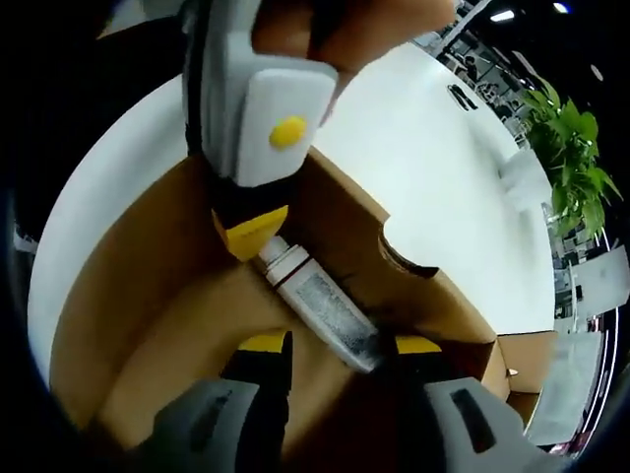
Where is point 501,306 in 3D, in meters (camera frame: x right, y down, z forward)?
(0.267, 0.101, 0.228)

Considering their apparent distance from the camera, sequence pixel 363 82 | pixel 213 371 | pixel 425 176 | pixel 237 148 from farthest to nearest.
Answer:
pixel 363 82, pixel 425 176, pixel 213 371, pixel 237 148

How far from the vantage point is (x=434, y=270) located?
0.074m

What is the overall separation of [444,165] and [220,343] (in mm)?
343

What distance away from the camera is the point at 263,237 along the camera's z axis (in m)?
0.090

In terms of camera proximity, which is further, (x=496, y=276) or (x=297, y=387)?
(x=496, y=276)

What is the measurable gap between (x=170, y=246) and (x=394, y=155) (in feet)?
0.774

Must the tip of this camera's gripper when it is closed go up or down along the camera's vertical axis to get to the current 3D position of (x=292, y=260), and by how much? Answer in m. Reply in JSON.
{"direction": "up", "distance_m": 0.045}

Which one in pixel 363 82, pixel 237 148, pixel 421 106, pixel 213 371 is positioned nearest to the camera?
pixel 237 148

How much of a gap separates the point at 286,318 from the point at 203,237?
7.5 centimetres

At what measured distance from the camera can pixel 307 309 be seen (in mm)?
111

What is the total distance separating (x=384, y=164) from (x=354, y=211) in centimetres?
16.4

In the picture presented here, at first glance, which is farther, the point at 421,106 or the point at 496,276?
the point at 421,106

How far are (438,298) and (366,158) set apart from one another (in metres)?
0.169

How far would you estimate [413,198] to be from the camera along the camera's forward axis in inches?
8.31

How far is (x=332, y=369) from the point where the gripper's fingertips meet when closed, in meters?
0.037

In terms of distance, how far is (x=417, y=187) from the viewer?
220mm

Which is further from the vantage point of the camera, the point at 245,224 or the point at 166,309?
the point at 166,309

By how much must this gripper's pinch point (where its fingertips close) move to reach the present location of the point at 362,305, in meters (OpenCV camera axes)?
(0.010, -0.014, 0.000)

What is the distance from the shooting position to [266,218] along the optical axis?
0.073 metres

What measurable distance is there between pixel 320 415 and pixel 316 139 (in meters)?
0.242

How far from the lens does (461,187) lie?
0.264 metres

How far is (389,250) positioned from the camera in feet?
0.268

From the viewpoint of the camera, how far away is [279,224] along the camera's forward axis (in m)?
0.086

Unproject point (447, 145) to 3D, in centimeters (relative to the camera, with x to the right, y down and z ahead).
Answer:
(20.8, -17.2, 29.6)

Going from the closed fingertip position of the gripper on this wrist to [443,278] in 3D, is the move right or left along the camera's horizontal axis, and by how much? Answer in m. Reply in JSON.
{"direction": "right", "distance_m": 0.034}

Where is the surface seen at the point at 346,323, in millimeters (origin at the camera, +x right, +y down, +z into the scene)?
(10, 48, 115)
